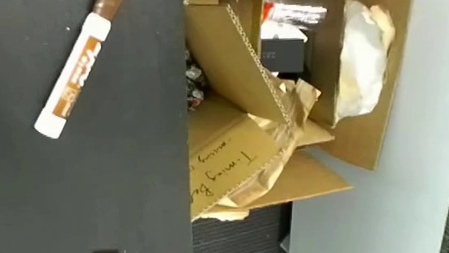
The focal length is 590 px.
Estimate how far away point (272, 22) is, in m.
1.087
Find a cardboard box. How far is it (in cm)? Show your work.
Position in the image: (358, 131)
Edge pixels: (307, 64), (396, 80)
Size in pixels = sqrt((396 - 307)^2 + (80 - 64)^2) = 90 px
Actual size ≈ 16.8 cm
Distance = focal length * actual size / size in pixels = 590 * 16.8 / 90 = 110.1 cm
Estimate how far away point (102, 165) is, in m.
0.482
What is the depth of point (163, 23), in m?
0.448
